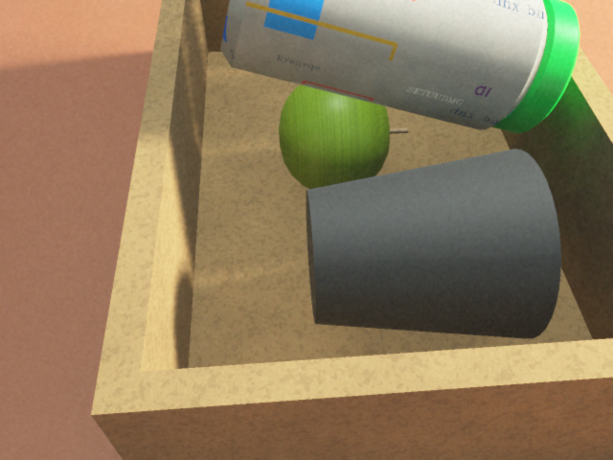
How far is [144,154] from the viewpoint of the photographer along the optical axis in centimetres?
23.2

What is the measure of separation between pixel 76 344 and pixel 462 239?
0.568 ft

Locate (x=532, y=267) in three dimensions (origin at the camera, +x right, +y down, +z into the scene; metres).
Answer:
(0.079, 0.013, 0.207)

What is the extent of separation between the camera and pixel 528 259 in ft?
0.68

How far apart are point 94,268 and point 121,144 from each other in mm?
92

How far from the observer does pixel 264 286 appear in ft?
0.91

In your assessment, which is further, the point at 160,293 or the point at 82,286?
the point at 82,286

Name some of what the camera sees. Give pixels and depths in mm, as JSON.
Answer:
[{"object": "cup", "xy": [438, 249], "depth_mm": 209}]

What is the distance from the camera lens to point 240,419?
0.17 metres

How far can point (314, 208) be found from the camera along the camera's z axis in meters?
0.22

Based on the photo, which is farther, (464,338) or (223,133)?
(223,133)

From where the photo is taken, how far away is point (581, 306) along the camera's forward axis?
0.27 m

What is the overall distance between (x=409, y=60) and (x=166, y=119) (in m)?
0.10

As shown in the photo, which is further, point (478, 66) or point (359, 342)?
point (359, 342)

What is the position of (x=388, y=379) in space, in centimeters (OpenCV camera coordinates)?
(2.3, 4.3, 16.9)

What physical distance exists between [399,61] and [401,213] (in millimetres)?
63

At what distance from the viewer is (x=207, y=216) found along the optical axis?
0.31 meters

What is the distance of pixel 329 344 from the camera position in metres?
0.26
